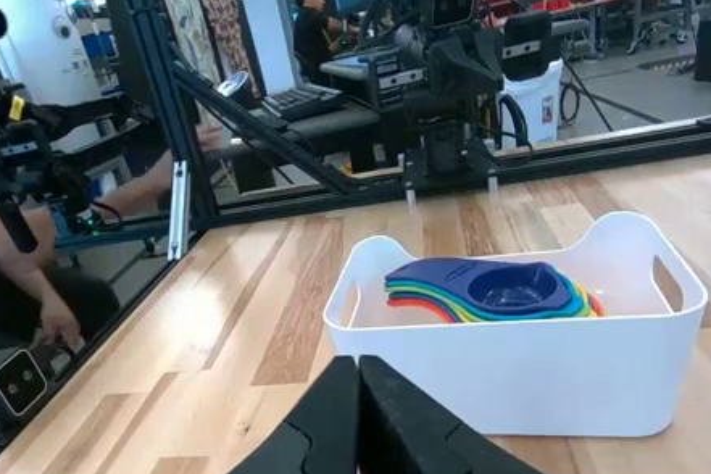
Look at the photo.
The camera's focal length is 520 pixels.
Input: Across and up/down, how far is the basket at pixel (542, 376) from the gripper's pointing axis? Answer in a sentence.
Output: Shift 11.6 centimetres right and 8.4 centimetres down.
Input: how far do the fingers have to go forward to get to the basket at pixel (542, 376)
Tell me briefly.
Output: Around 14.9 centimetres forward.
